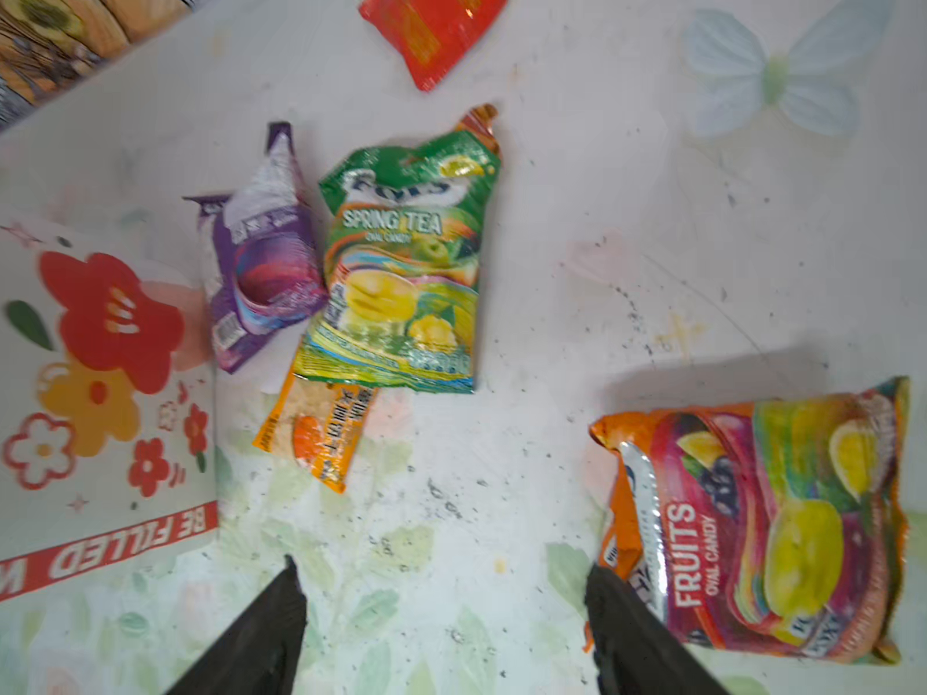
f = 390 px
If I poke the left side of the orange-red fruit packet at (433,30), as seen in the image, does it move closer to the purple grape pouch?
no
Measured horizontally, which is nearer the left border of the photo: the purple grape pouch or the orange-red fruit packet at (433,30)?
the purple grape pouch
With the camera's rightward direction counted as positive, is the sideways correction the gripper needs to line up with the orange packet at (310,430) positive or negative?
negative
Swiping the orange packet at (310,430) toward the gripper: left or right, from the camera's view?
right
